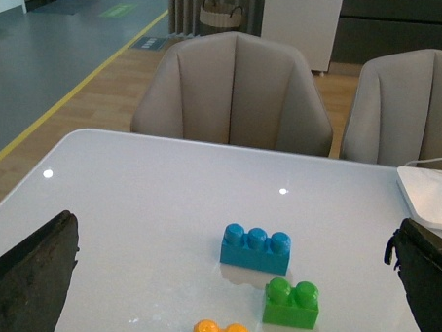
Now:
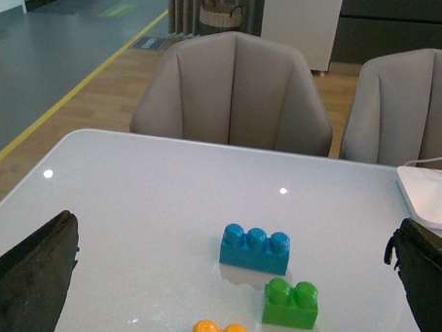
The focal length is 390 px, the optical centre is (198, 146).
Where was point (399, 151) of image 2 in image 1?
[400, 151]
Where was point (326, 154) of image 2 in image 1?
[326, 154]
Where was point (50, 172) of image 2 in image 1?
[50, 172]
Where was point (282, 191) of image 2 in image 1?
[282, 191]
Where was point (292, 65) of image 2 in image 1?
[292, 65]
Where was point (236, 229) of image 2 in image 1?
[236, 229]
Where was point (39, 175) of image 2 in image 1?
[39, 175]
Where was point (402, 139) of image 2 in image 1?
[402, 139]
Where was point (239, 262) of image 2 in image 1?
[239, 262]
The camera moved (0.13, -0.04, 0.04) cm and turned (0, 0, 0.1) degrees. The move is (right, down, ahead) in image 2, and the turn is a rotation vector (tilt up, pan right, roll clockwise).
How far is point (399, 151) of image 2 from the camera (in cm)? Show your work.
Same point in image 1: (400, 151)
Lens distortion: small
Without the rotation = (400, 151) rotated by (0, 0, -0.1) degrees = (400, 151)
Shift in x = 400 − 399 = 1 px, too small to triangulate
Depth by eye ≈ 89.0 cm
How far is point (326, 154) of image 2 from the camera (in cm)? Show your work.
Same point in image 1: (326, 154)
Lens distortion: small
Without the rotation = (326, 154) rotated by (0, 0, -0.1) degrees = (326, 154)
Shift in x = 326 − 326 = 0 px, too small to triangulate
Depth by eye ≈ 88.6 cm
